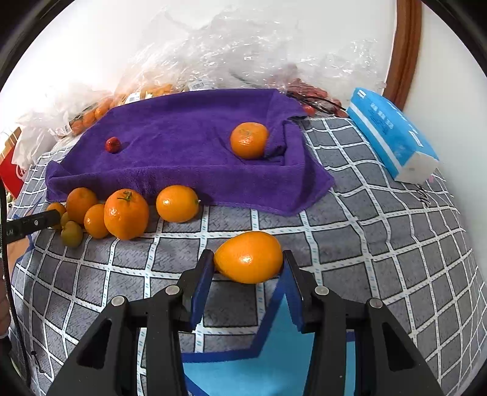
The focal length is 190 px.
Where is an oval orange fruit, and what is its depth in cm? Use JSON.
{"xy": [251, 257], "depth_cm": 9.5}
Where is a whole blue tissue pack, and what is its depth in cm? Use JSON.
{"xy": [394, 135], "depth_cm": 16.5}
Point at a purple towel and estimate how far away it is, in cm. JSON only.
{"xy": [175, 139], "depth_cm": 23.0}
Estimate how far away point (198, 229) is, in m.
0.15
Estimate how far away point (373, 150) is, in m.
0.20
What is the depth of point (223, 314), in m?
0.11
